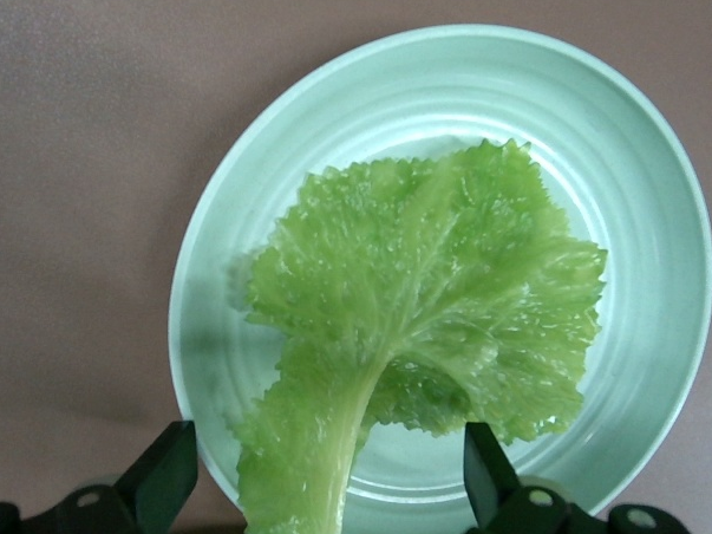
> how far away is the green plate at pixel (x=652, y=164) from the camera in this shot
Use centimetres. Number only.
16.5
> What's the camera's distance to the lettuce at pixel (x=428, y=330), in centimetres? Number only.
15.2
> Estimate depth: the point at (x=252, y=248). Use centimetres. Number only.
15.3
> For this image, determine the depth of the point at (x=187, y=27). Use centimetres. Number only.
14.7
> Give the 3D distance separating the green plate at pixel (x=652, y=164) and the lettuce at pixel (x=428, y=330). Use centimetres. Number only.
10.3
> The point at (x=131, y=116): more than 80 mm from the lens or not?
Yes
